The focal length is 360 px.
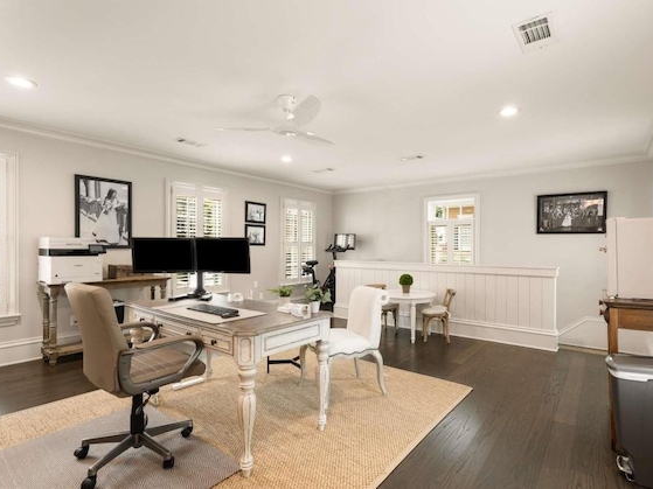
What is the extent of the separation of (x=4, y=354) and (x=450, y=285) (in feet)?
17.7

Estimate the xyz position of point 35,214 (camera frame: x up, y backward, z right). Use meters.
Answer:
(0.34, -4.10, -3.19)

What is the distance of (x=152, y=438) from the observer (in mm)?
2321

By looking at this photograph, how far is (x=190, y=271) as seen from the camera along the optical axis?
3122 mm

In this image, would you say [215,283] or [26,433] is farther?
[215,283]

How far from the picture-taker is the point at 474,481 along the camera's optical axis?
1951 millimetres

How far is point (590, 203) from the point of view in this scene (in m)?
5.13

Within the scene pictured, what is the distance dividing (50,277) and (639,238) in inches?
203

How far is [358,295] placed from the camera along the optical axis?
3.28m

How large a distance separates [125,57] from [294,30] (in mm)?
1262

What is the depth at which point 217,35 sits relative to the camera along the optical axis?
2232 millimetres

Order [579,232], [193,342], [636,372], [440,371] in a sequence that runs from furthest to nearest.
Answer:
[579,232]
[440,371]
[193,342]
[636,372]

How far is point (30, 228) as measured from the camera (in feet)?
13.3

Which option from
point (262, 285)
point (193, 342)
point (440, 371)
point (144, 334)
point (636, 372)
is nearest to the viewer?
point (636, 372)

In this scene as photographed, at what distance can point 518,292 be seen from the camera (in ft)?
15.1

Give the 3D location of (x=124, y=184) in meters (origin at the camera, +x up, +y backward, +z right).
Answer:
(0.78, -4.78, -2.62)

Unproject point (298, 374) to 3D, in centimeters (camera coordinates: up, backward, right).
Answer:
(-132, -365, -28)

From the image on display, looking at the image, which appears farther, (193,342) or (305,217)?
(305,217)

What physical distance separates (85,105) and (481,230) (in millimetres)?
5806

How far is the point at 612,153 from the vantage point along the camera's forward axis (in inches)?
186

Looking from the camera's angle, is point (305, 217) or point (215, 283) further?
point (305, 217)

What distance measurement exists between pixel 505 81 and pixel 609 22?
0.77 meters

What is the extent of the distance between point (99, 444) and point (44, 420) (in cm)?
75
